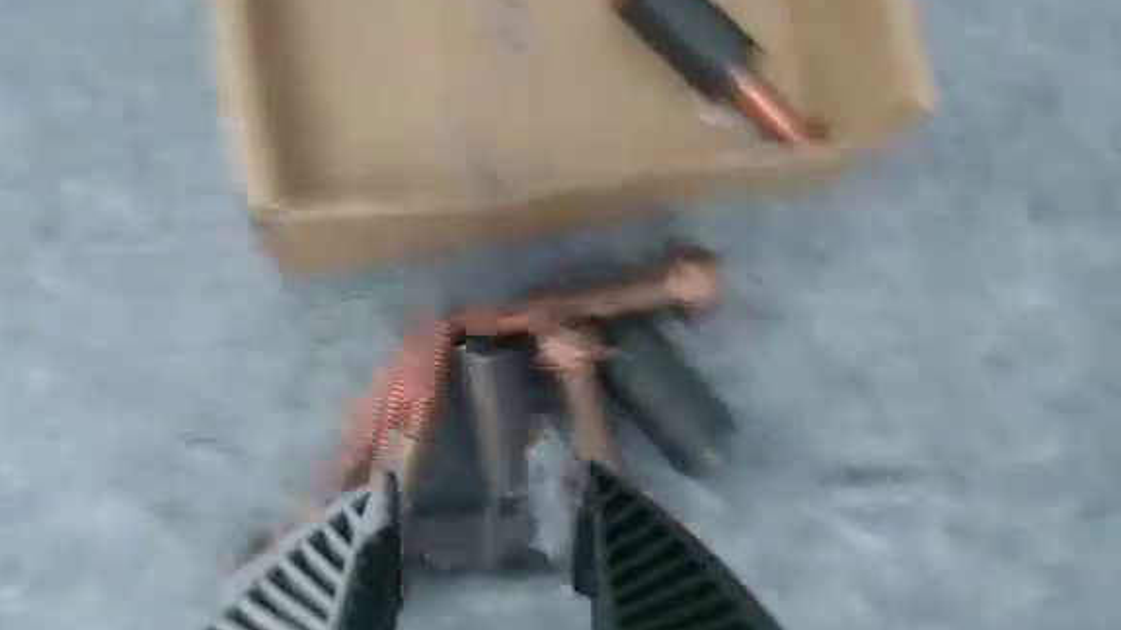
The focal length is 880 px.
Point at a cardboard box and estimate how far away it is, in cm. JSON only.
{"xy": [433, 86], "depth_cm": 23.4}
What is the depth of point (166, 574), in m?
0.20
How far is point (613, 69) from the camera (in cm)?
23.5
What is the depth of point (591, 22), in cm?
23.8
